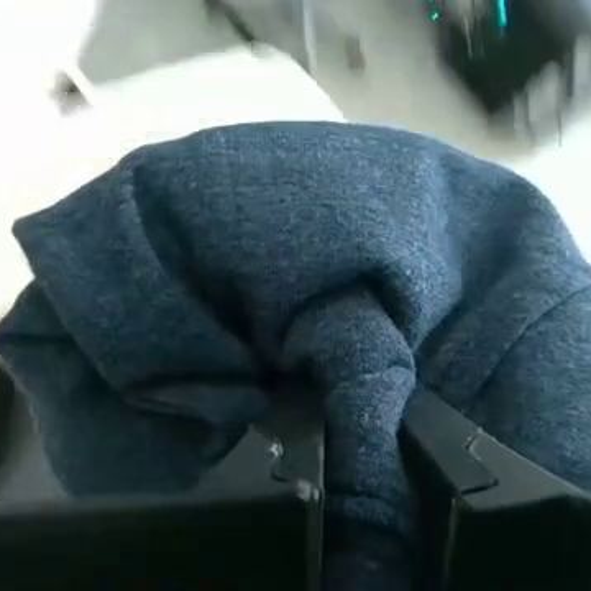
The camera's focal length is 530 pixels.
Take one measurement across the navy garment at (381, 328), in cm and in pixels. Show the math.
Actual span: about 12.4 cm
Endpoints: (46, 445), (582, 259)
Apparent span = sqrt((582 - 46)^2 + (445 - 259)^2) = 567 px
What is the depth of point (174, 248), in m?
0.109
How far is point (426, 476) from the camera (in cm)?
6.9
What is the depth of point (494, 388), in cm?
10.5
